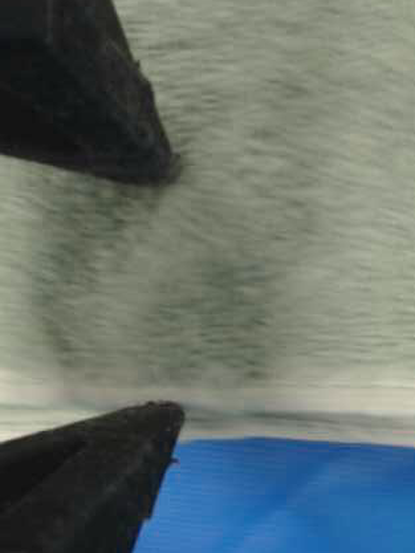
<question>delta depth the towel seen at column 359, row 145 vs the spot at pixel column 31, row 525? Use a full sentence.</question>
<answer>Depth-wise, the towel seen at column 359, row 145 exceeds the spot at pixel column 31, row 525 by 5.8 centimetres.</answer>
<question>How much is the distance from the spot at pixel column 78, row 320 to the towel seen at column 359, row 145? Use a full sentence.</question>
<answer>The distance from the spot at pixel column 78, row 320 to the towel seen at column 359, row 145 is 6.1 centimetres.</answer>
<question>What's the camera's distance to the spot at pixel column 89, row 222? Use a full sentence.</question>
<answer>From the viewpoint of this photo, the spot at pixel column 89, row 222 is 16.0 centimetres away.</answer>
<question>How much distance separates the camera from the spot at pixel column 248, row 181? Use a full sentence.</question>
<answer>From where the picture was taken, the spot at pixel column 248, row 181 is about 15.7 centimetres away.</answer>
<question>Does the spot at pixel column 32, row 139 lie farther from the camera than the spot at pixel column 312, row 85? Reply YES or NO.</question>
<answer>NO.</answer>
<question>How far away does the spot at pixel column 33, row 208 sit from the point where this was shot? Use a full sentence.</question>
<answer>The z-distance from the camera to the spot at pixel column 33, row 208 is 16.0 centimetres.</answer>
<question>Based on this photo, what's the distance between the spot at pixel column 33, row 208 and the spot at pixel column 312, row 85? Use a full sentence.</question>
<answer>The real-world distance between the spot at pixel column 33, row 208 and the spot at pixel column 312, row 85 is approximately 5.6 centimetres.</answer>
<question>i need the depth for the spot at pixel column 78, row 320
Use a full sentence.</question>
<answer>The photo places the spot at pixel column 78, row 320 at a depth of 16.2 centimetres.</answer>
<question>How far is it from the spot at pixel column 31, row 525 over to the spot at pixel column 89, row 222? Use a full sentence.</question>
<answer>The distance separating the spot at pixel column 31, row 525 and the spot at pixel column 89, row 222 is roughly 7.4 centimetres.</answer>
